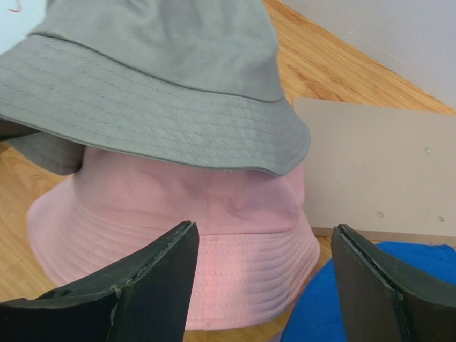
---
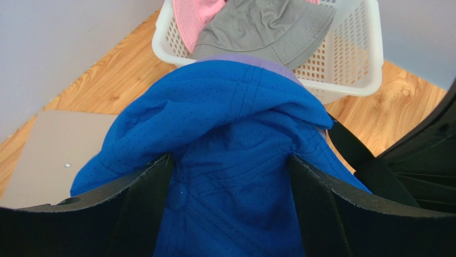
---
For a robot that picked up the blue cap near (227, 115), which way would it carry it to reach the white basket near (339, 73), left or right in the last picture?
Right
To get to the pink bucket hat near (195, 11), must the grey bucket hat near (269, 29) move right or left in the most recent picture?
Left
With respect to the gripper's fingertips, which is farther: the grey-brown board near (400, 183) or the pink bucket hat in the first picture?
The grey-brown board
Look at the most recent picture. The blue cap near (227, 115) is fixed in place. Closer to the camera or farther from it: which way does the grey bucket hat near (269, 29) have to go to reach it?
Closer
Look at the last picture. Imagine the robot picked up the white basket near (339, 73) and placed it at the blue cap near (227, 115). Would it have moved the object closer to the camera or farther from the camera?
Closer
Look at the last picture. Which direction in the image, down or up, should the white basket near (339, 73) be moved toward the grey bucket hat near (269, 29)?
Up
